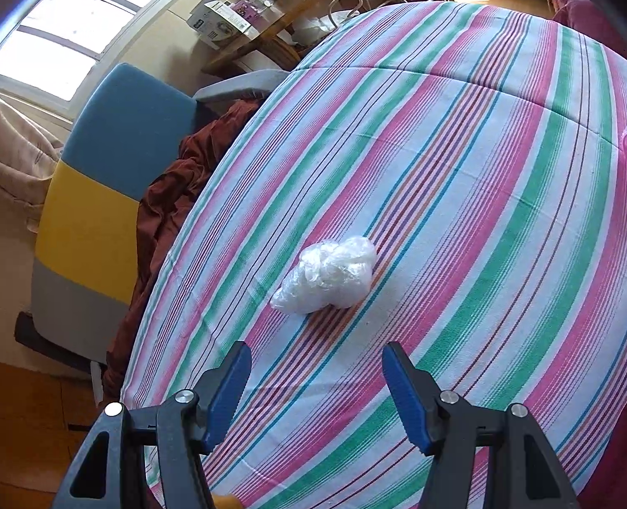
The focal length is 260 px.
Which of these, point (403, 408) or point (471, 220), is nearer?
point (403, 408)

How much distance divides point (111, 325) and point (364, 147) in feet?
3.563

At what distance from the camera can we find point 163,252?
1.309 feet

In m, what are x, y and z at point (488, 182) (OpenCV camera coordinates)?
(0.109, -0.048, 0.131)

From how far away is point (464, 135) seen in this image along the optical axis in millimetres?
148

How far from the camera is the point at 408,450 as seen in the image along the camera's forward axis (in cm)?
10.6

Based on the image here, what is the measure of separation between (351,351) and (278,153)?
21.0 centimetres

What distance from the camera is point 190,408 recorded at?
0.213 ft

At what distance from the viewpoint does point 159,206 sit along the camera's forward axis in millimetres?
462

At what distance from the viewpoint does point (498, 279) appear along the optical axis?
0.370 ft

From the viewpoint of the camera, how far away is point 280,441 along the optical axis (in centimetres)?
15.4

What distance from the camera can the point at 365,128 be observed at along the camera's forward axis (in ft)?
0.664

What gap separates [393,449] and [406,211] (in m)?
0.147

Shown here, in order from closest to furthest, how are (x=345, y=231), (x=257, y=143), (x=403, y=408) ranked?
(x=403, y=408) → (x=345, y=231) → (x=257, y=143)

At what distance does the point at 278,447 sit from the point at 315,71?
41.6 cm

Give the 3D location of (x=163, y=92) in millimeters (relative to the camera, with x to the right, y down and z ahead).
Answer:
(-472, -527, 593)

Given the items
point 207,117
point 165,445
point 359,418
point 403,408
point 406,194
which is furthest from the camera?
point 207,117

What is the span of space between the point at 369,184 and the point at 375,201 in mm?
17

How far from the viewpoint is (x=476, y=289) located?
0.390 ft

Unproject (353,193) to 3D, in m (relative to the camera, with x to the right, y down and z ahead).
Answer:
(0.030, -0.046, 0.190)

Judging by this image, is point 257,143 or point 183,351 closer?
point 183,351

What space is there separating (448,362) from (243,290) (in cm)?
17.6

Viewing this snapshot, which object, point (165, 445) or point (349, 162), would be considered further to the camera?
point (349, 162)
